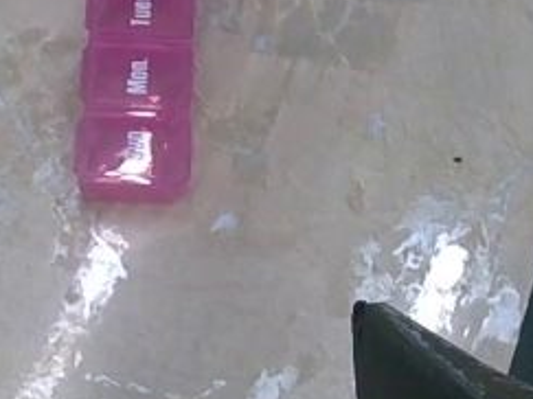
the pill box at 130,158 camera depth (centimetres) = 29.0
width (the pill box at 130,158) (centimetres) = 3.9
the pink pill organiser at 141,9 distance from the pill box at 130,158 (centimetres) = 6.0
